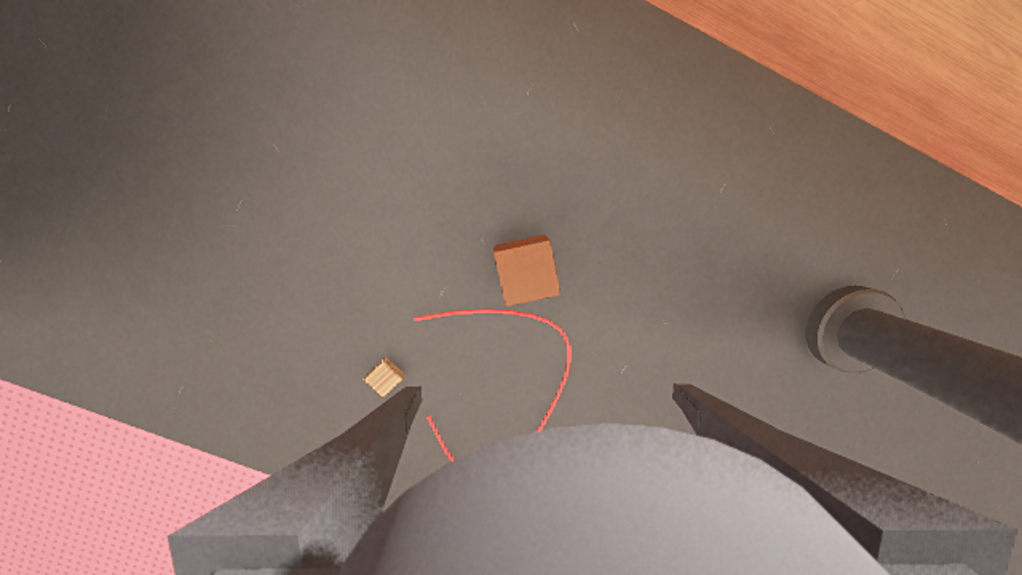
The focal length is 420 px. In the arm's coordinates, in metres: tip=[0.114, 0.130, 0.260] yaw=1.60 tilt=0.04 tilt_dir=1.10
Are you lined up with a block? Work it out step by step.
Block: at (526, 270)
Where the gripper would land: (516, 264)
Gap right in the picture ≈ 0.009 m
Gap up in the picture ≈ -0.006 m
Picture right, in the arm's axes = (cos(yaw), sin(yaw)) = (cos(1.60), sin(1.60)) = (-0.029, 1.000)
Picture up, in the arm's axes = (-sin(yaw), cos(yaw)) = (-1.000, -0.029)
Move = gap right × picture right + gap up × picture up = 0.009 × (-0.029, 1.000) + (-0.006) × (-1.000, -0.029) = (0.006, 0.009) m
Goal = tip + move = (0.114, 0.130) + (0.006, 0.009) = (0.120, 0.139) m
Length of the move = √(0.006² + 0.009²) = 0.011 m
Lined up (within 0.02 m)? 0.011 < 0.02, so yes
